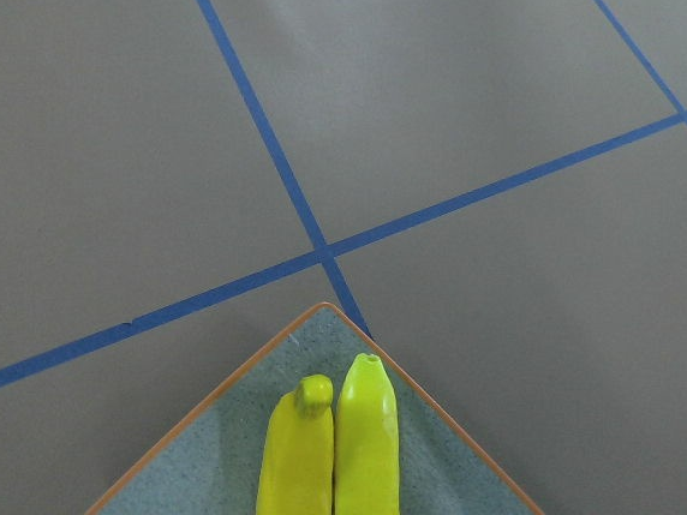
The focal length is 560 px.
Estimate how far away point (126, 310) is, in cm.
34.9
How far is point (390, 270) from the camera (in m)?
0.406
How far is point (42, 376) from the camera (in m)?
0.322
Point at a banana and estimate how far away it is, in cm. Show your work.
Location: (296, 472)
Opposite edges: (265, 444), (332, 446)
Apparent size = √((332 − 265)² + (446 − 444)²) = 67 px
Actual size ≈ 3.4 cm
Distance = focal length × actual size ÷ apparent size = 560 × 3.4 ÷ 67 = 28.4 cm
